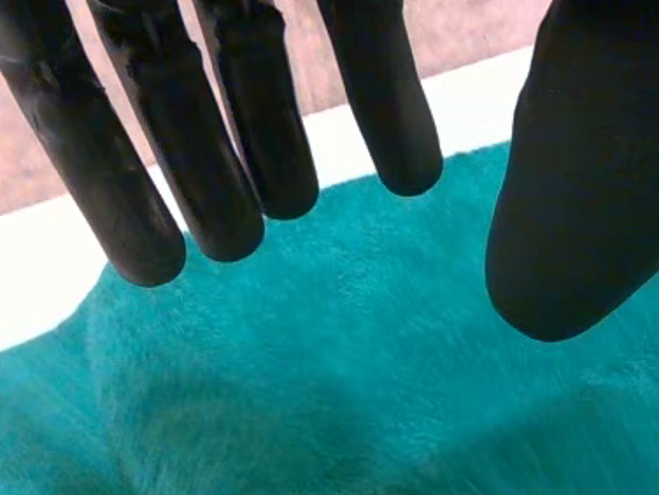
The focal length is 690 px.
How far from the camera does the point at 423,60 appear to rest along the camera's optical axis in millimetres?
738

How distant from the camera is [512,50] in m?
0.771

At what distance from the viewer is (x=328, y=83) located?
2.328ft

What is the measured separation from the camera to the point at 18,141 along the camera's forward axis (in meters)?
0.626

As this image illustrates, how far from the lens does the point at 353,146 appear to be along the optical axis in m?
0.589

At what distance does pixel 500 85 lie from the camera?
0.665 metres

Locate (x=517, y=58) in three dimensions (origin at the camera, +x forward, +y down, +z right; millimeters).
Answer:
(735, -199, 199)

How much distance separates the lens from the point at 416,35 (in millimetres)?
727

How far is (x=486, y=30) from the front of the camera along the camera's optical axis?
75.3 centimetres

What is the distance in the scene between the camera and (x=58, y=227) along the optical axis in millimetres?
571
